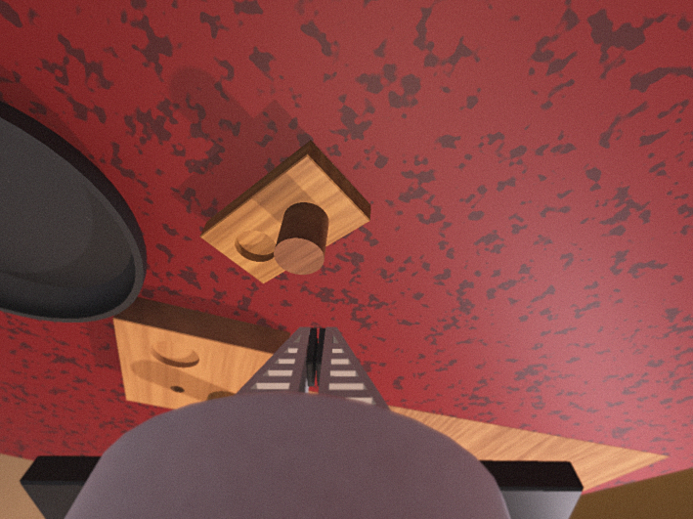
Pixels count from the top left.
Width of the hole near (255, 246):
1.8 cm
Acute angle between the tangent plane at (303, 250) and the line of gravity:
90 deg
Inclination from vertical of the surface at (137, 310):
0 deg
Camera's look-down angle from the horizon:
46 deg
